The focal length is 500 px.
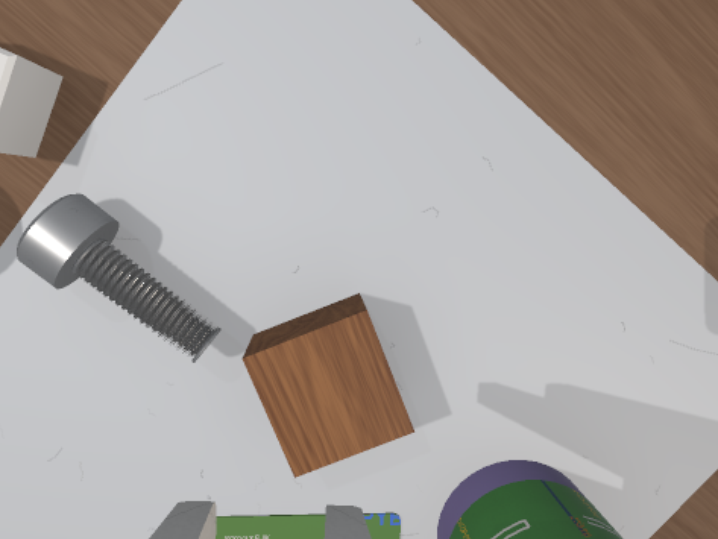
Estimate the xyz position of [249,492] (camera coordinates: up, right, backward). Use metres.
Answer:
(-0.091, -0.045, -0.202)

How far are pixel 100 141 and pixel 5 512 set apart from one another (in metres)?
0.154

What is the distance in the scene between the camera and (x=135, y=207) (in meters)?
0.182

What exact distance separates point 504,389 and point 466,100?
0.113m

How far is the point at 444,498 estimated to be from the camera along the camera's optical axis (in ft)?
0.689

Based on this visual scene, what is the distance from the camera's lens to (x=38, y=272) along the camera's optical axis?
15.8 cm

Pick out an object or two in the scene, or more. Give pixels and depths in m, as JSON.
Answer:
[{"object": "block", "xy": [327, 386], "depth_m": 0.168}, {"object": "bolt", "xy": [85, 252], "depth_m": 0.162}]

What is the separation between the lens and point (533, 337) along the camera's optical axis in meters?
0.203

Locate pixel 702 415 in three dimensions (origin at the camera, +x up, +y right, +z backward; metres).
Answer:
(-0.060, 0.141, -0.214)

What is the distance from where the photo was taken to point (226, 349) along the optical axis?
19.3 cm

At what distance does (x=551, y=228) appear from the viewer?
0.647 feet

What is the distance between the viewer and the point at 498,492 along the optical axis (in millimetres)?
192

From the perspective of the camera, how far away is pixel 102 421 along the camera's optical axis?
193 millimetres
